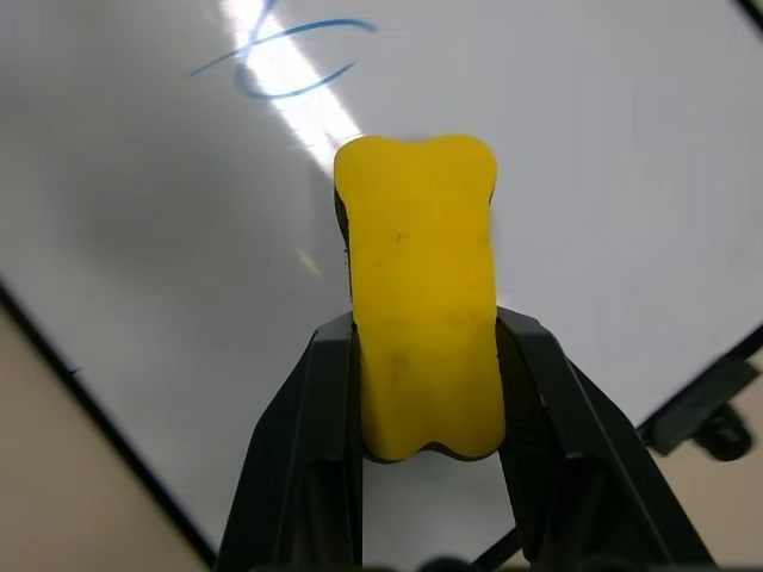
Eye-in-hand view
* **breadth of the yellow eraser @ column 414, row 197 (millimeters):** 27
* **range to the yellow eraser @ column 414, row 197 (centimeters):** 9
